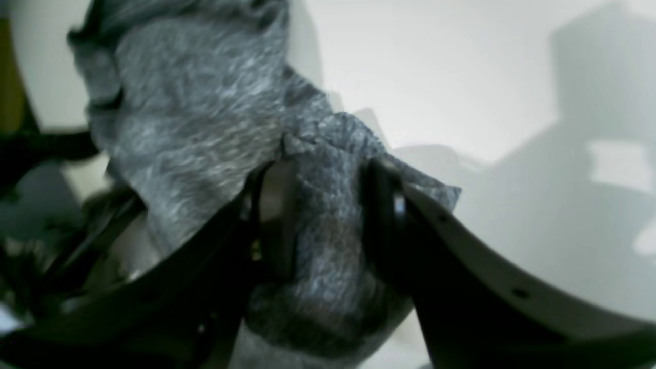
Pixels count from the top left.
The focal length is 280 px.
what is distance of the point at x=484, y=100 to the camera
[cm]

10

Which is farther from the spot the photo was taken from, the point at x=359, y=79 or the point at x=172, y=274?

point at x=359, y=79

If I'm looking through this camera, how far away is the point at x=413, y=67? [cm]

11

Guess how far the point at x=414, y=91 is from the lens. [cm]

12

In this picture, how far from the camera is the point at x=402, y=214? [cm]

8

